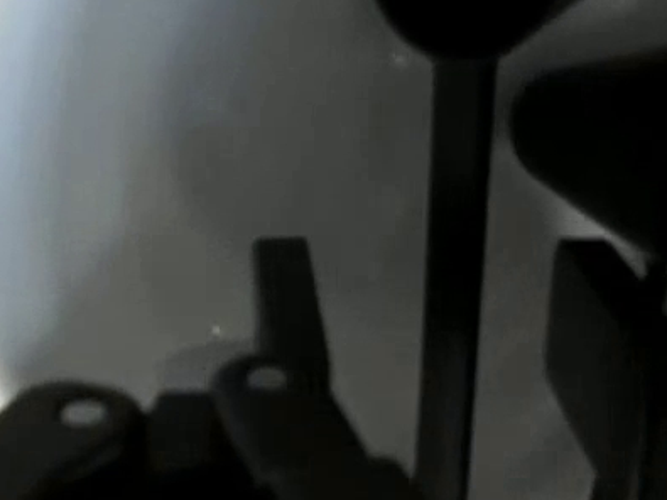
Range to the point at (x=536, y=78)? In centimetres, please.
~19.4 cm
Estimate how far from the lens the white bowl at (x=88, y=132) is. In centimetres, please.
~15.6 cm
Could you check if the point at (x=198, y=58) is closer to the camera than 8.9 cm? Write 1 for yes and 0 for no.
0
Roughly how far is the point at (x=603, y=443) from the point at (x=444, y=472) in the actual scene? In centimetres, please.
~3.1 cm
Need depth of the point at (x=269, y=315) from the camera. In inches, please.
~5.7 in
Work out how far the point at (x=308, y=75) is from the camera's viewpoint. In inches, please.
~7.1 in
